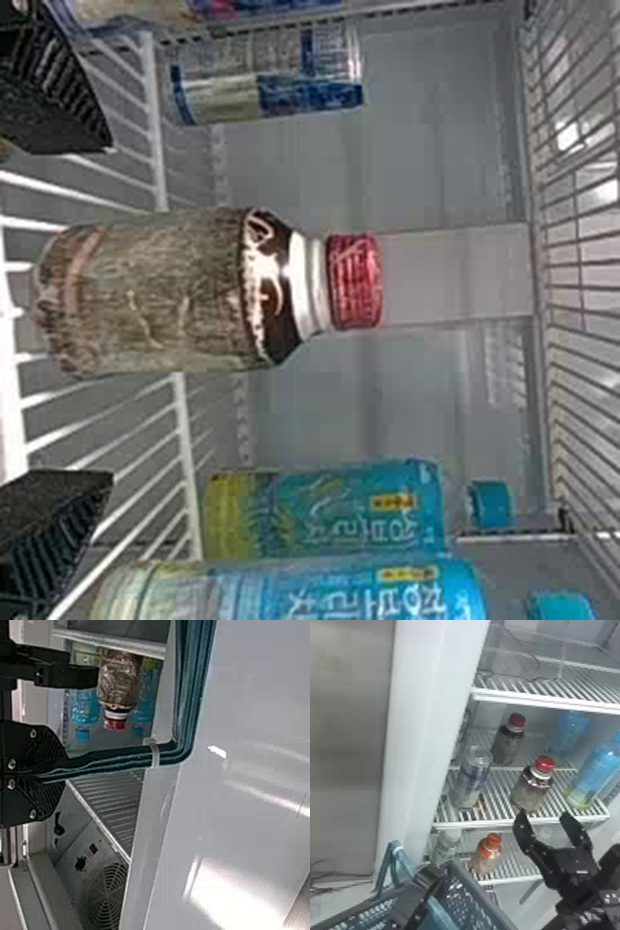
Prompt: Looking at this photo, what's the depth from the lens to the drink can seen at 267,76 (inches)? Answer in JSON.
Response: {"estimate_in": 14.0}

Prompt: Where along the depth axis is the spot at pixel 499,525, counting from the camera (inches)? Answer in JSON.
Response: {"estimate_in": 14.4}

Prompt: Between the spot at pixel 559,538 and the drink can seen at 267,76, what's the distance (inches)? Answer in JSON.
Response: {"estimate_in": 17.2}

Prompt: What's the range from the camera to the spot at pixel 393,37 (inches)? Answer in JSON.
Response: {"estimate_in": 19.9}

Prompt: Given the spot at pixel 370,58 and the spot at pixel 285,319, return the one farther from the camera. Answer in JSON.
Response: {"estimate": "spot at pixel 370,58"}

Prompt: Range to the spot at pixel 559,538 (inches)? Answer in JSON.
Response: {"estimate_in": 18.7}

